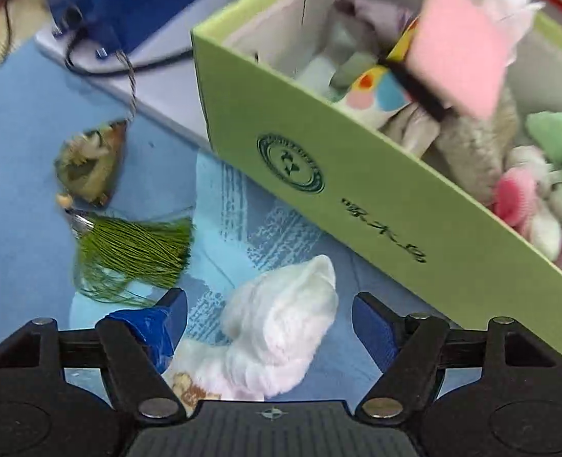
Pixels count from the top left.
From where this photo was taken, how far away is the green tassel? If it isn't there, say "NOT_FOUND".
~19.6 cm
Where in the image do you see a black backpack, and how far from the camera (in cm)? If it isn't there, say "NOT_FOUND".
NOT_FOUND
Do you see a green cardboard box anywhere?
yes
